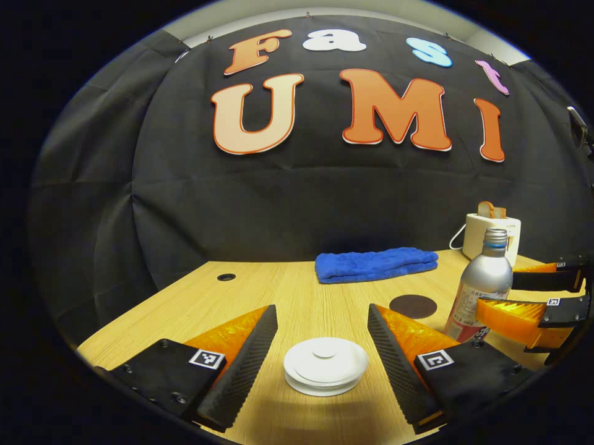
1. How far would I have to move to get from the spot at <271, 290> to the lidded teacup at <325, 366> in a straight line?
approximately 34 centimetres
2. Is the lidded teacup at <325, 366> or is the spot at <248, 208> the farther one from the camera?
the spot at <248, 208>
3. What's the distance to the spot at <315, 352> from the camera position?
approximately 15 centimetres
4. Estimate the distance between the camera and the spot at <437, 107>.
approximately 42 centimetres
